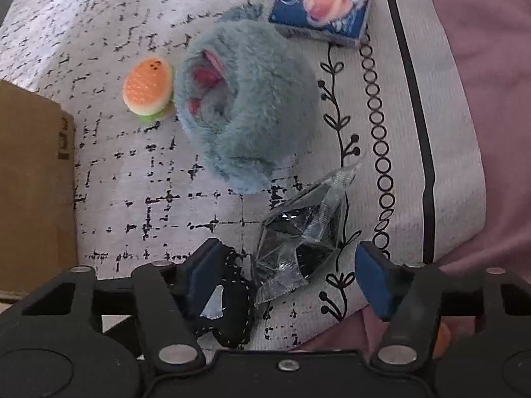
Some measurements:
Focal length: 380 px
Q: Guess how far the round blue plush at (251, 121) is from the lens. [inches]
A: 7.9 inches.
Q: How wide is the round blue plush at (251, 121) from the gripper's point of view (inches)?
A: 3.2 inches.
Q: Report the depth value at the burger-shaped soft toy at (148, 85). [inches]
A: 10.7 inches.
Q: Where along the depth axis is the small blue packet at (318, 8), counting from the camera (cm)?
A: 26.2 centimeters.
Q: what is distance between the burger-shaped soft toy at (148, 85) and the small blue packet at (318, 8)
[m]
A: 0.141 meters.
